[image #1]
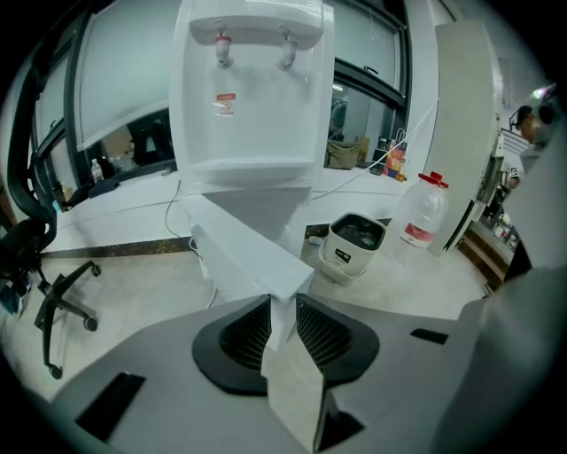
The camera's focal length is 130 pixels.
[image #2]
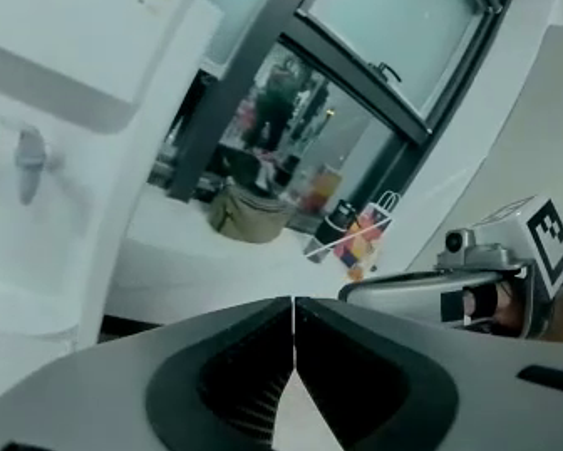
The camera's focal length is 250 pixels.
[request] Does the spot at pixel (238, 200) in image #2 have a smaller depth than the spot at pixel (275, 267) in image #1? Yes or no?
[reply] no
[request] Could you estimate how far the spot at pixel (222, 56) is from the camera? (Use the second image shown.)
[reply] 630 mm
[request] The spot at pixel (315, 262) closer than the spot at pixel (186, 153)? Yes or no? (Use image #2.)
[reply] no
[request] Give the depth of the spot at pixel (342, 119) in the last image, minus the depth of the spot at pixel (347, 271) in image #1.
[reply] 592 mm
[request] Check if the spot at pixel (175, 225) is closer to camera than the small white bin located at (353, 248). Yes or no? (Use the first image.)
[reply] no
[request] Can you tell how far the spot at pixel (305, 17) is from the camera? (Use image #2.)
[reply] 587 mm
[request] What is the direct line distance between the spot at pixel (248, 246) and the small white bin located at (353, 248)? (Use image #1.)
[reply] 396 mm
